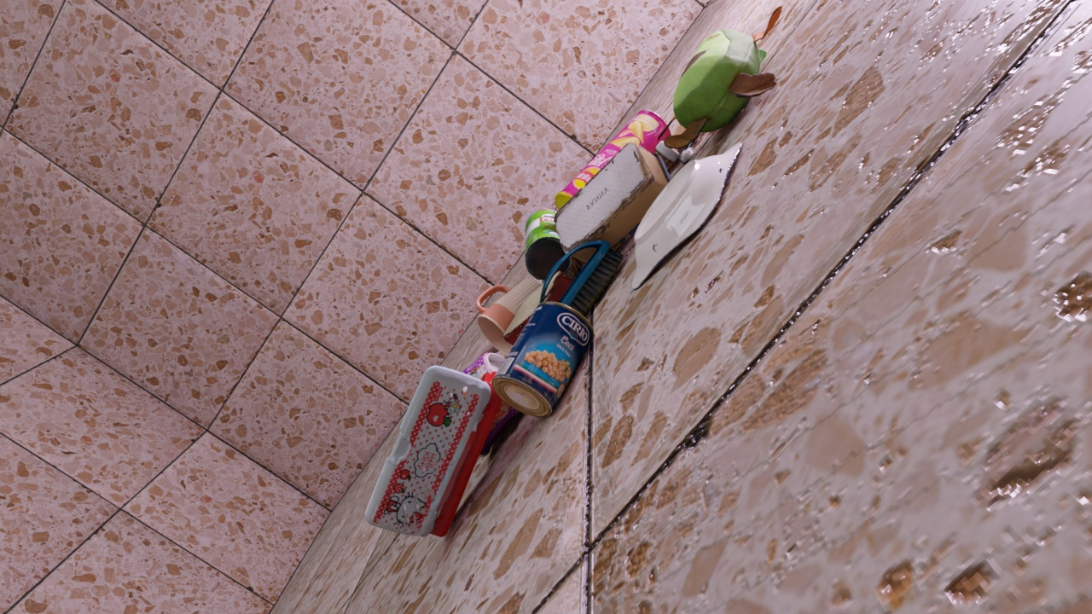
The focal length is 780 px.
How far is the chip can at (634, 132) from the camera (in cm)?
123.6
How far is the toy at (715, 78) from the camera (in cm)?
100.7
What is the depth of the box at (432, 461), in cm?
90.4
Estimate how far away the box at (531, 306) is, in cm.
114.5
